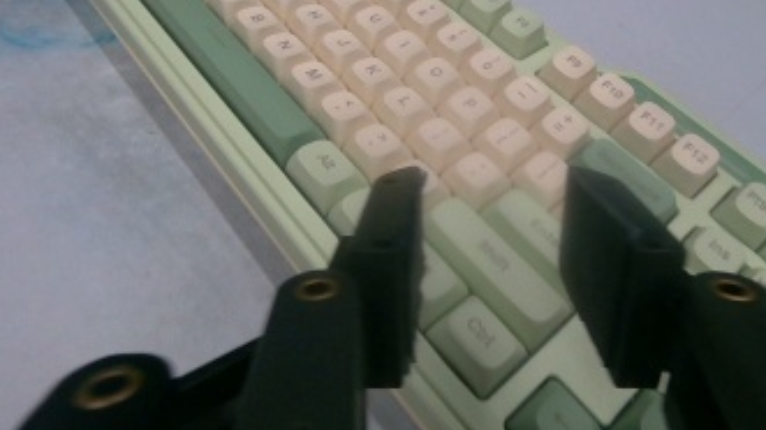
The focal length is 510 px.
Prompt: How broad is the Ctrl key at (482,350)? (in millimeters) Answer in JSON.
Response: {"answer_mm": 22}

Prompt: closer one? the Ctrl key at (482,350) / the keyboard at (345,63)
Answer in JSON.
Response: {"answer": "Ctrl key"}

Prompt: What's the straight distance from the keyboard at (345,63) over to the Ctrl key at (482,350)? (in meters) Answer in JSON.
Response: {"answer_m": 0.116}

